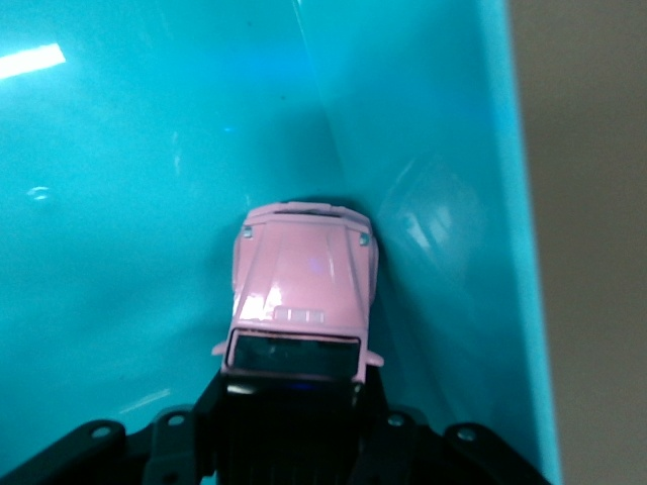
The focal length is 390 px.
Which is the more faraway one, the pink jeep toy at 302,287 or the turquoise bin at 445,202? The pink jeep toy sits farther back.
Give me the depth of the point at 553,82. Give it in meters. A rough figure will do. About 0.17 m from the camera.
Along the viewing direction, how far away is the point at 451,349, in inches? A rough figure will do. The point at 451,349 sits about 5 in away.
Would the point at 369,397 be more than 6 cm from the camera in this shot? yes
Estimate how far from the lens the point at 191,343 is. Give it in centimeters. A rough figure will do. Estimated at 18 cm.
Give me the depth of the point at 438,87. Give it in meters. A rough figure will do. Depth: 0.09 m.
